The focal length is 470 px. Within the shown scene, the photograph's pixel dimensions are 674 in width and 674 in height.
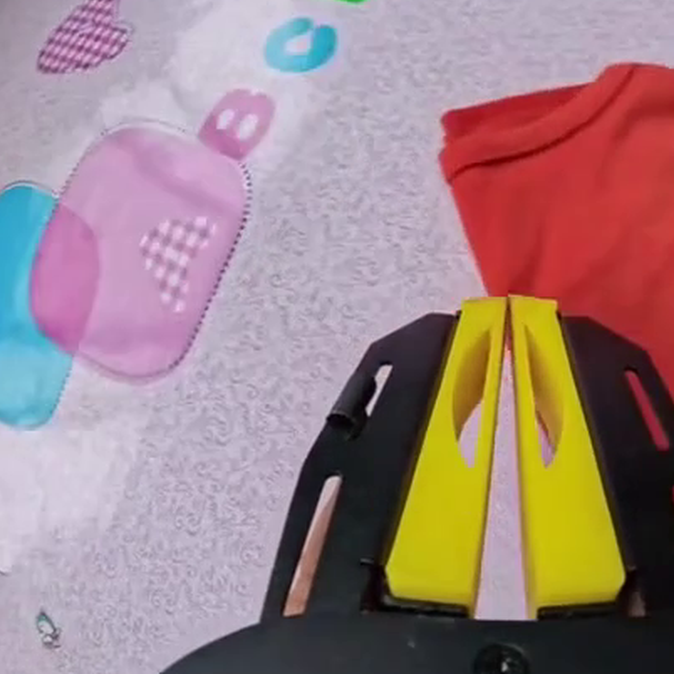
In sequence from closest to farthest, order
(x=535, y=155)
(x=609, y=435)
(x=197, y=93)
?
(x=609, y=435) → (x=535, y=155) → (x=197, y=93)

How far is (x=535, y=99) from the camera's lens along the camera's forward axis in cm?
20.0

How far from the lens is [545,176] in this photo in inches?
7.74

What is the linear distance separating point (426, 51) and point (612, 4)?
0.128 m

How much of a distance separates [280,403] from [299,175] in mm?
107

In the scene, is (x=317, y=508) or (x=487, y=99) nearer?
(x=317, y=508)

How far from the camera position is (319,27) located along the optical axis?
9.23 inches

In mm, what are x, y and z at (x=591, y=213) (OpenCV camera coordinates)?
(115, -58, 190)

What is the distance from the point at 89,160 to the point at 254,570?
0.749 ft

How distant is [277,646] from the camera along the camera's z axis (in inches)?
2.18

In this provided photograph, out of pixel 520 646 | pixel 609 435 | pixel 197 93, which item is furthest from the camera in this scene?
pixel 197 93

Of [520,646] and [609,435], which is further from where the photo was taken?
[609,435]

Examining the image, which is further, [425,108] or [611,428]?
[425,108]

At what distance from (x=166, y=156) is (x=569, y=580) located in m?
0.254

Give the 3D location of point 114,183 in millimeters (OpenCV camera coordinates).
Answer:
(-124, -78, 242)

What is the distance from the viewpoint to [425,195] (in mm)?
213

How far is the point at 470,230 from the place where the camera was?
7.91 inches

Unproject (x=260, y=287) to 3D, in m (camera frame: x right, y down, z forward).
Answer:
(-0.036, -0.022, 0.222)

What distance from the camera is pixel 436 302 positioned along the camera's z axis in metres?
0.208

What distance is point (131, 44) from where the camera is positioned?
0.255 metres

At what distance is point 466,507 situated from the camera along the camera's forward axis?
7.2 cm

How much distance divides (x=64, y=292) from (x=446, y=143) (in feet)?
0.696

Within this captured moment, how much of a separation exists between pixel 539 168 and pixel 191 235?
6.70 inches
